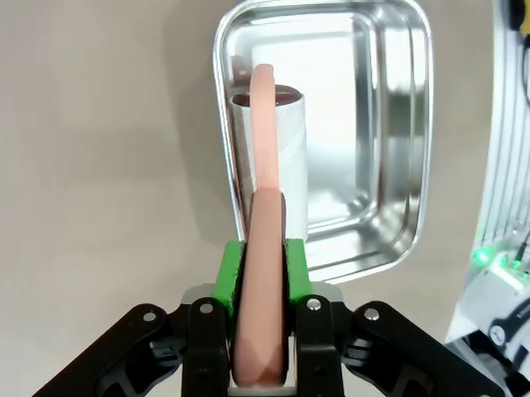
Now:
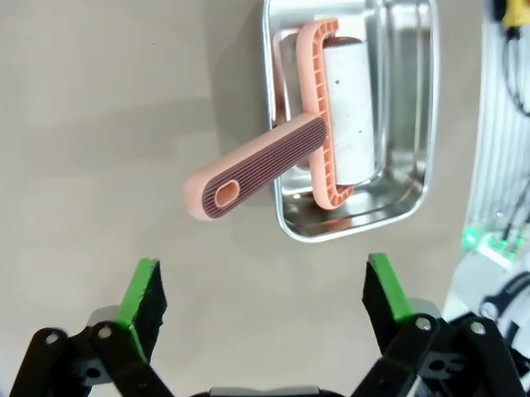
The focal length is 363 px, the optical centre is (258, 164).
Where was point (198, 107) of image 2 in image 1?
[166, 148]
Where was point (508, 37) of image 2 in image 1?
[527, 45]
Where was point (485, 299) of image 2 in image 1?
[494, 322]
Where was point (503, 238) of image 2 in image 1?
[517, 258]
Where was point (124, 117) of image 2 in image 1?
[91, 159]
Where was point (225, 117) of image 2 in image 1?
[195, 157]
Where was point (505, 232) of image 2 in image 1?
[519, 251]
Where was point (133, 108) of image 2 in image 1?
[99, 150]
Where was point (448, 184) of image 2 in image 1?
[451, 216]
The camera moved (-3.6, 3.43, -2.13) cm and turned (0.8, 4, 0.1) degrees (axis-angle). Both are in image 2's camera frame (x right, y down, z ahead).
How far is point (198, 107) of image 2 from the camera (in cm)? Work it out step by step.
Match in image 1: (166, 148)
Lens distortion: small
Without the rotation = (166, 148) rotated by (-0.8, -4, -0.1) degrees = (139, 153)
Shift in x = 139 - 198 = -59 px
Pixels from centre = 139 - 258 = -119 px
Depth = (focal length × move right - pixels from centre × move ahead) / shift = (363 × (-3.6) - (-119) × (-2.13)) / (-59) = (-1306.8 - 253.47) / (-59) = -1560.27 / (-59) = 26.4 cm
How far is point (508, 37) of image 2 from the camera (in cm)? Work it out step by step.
Match in image 1: (527, 45)
Lens distortion: too large to triangulate
Estimated depth ≈ 47.4 cm
